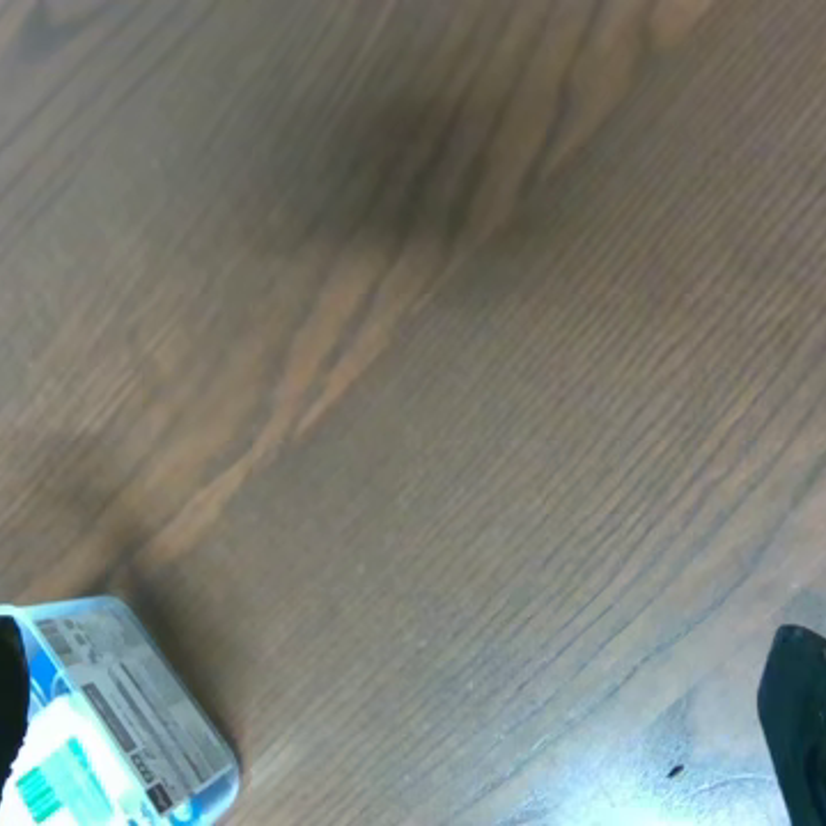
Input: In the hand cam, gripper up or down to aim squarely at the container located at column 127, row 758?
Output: I'd say down.
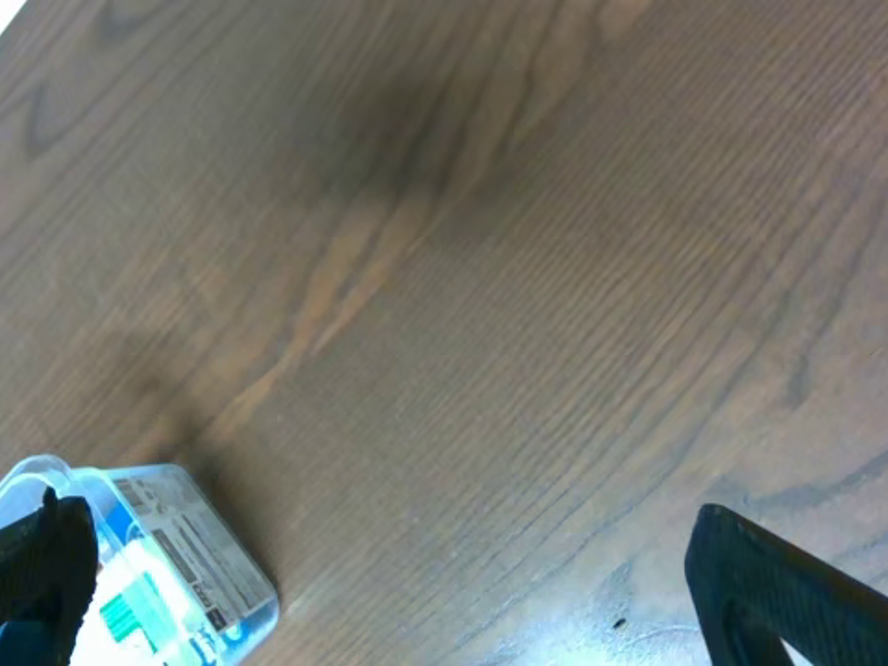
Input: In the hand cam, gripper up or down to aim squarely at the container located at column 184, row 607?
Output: I'd say down.
